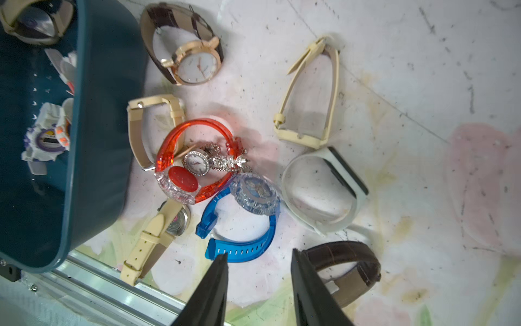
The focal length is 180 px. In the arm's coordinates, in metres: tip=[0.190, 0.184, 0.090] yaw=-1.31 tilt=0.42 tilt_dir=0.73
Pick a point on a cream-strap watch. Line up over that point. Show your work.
Cream-strap watch: pixel (319, 48)
Where the gripper would land: (273, 216)
Offset right in the image ≈ 0.033 m
Offset up in the image ≈ 0.123 m
Image right, in the arm's axes = (cos(yaw), sin(yaw)) = (cos(-1.31), sin(-1.31)) = (0.258, -0.966)
Image up, in the arm's axes = (-sin(yaw), cos(yaw)) = (0.966, 0.258)
Move = offset right × image right + offset up × image up = 0.033 × (0.258, -0.966) + 0.123 × (0.966, 0.258) = (0.127, 0.000) m
Target = tip + move = (0.190, 0.184) + (0.127, 0.000) = (0.317, 0.184) m
Distance to move = √(0.127² + 0.000²) = 0.127 m
Lined up before moving (within 0.02 m)? 0.127 ≥ 0.02, so no
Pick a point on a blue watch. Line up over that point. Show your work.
Blue watch: pixel (254, 191)
Where the gripper would land: (273, 216)
Offset right in the image ≈ -0.015 m
Offset up in the image ≈ 0.022 m
Image right, in the arm's axes = (cos(yaw), sin(yaw)) = (cos(-1.31), sin(-1.31)) = (0.258, -0.966)
Image up, in the arm's axes = (-sin(yaw), cos(yaw)) = (0.966, 0.258)
Move = offset right × image right + offset up × image up = -0.015 × (0.258, -0.966) + 0.022 × (0.966, 0.258) = (0.017, 0.020) m
Target = tip + move = (0.190, 0.184) + (0.017, 0.020) = (0.207, 0.204) m
Distance to move = √(0.017² + 0.020²) = 0.026 m
Lined up before moving (within 0.02 m)? 0.026 ≥ 0.02, so no
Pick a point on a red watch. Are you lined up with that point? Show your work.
Red watch: pixel (165, 160)
Where the gripper would land: (273, 216)
Offset right in the image ≈ -0.095 m
Offset up in the image ≈ 0.043 m
Image right, in the arm's axes = (cos(yaw), sin(yaw)) = (cos(-1.31), sin(-1.31)) = (0.258, -0.966)
Image up, in the arm's axes = (-sin(yaw), cos(yaw)) = (0.966, 0.258)
Move = offset right × image right + offset up × image up = -0.095 × (0.258, -0.966) + 0.043 × (0.966, 0.258) = (0.017, 0.103) m
Target = tip + move = (0.190, 0.184) + (0.017, 0.103) = (0.207, 0.287) m
Distance to move = √(0.017² + 0.103²) = 0.104 m
Lined up (within 0.02 m)? 0.104 ≥ 0.02, so no
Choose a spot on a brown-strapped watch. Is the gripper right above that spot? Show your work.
Brown-strapped watch: pixel (194, 63)
Where the gripper would land: (273, 216)
Offset right in the image ≈ -0.062 m
Offset up in the image ≈ 0.115 m
Image right, in the arm's axes = (cos(yaw), sin(yaw)) = (cos(-1.31), sin(-1.31)) = (0.258, -0.966)
Image up, in the arm's axes = (-sin(yaw), cos(yaw)) = (0.966, 0.258)
Move = offset right × image right + offset up × image up = -0.062 × (0.258, -0.966) + 0.115 × (0.966, 0.258) = (0.095, 0.090) m
Target = tip + move = (0.190, 0.184) + (0.095, 0.090) = (0.285, 0.274) m
Distance to move = √(0.095² + 0.090²) = 0.131 m
Lined up (within 0.02 m)? 0.131 ≥ 0.02, so no
